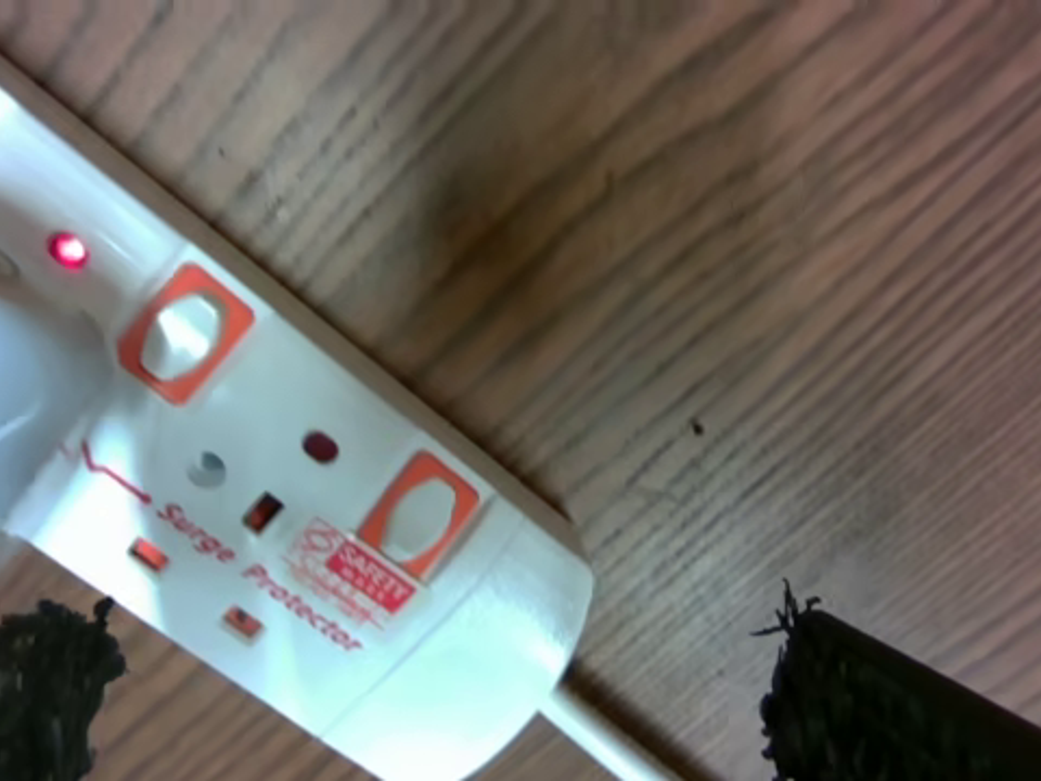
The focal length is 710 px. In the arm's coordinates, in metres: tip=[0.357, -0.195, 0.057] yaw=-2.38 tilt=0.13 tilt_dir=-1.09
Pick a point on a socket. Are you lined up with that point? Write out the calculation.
Socket: at (319, 521)
Going straight down, the gripper lands at: (437, 501)
Offset right in the picture: about -0.022 m
Offset up in the picture: about -0.003 m
Picture right, in the arm's axes = (cos(yaw), sin(yaw)) = (cos(-2.38), sin(-2.38)) = (-0.724, -0.690)
Picture up, in the arm's axes = (-sin(yaw), cos(yaw)) = (0.690, -0.724)
Move = offset right * picture right + offset up * picture up = -0.022 * (-0.724, -0.690) + (-0.003) * (0.690, -0.724) = (0.014, 0.017) m
Target = tip + move = (0.357, -0.195) + (0.014, 0.017) = (0.371, -0.178) m
Distance to move = sqrt(0.014^2 + 0.017^2) = 0.022 m
Lined up (within 0.02 m)? 0.022 >= 0.02, so no
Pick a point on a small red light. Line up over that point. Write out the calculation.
Small red light: at (72, 252)
Going straight down, the gripper lands at: (437, 501)
Offset right in the picture: about -0.062 m
Offset up in the picture: about 0.048 m
Picture right, in the arm's axes = (cos(yaw), sin(yaw)) = (cos(-2.38), sin(-2.38)) = (-0.724, -0.690)
Picture up, in the arm's axes = (-sin(yaw), cos(yaw)) = (0.690, -0.724)
Move = offset right * picture right + offset up * picture up = -0.062 * (-0.724, -0.690) + 0.048 * (0.690, -0.724) = (0.078, 0.008) m
Target = tip + move = (0.357, -0.195) + (0.078, 0.008) = (0.435, -0.187) m
Distance to move = sqrt(0.078^2 + 0.008^2) = 0.078 m
Lined up to begin with (within 0.02 m)? 0.078 >= 0.02, so no
